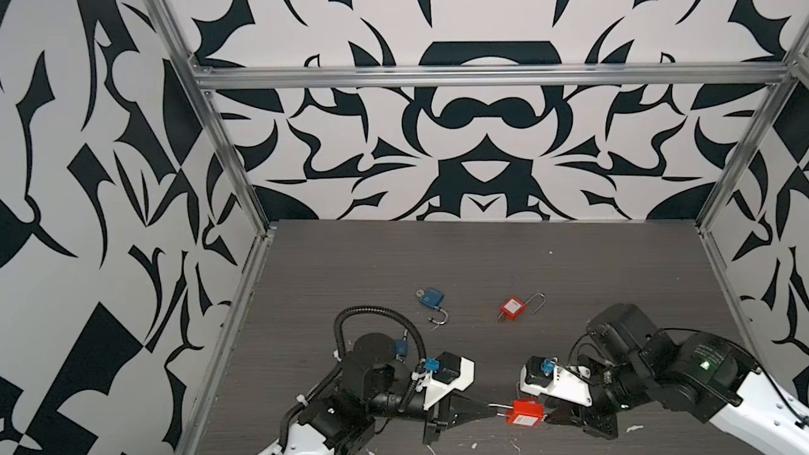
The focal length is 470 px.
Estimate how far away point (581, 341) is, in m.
0.608
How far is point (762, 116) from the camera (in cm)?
102.4
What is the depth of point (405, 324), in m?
0.570
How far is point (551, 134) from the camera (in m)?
1.104
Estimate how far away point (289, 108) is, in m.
1.039
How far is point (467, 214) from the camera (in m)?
1.276
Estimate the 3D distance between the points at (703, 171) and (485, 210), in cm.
55.6
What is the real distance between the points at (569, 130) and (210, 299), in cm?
91.0
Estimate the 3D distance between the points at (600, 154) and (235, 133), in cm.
86.2
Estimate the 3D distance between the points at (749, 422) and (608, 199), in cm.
86.7
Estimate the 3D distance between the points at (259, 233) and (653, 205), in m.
1.071
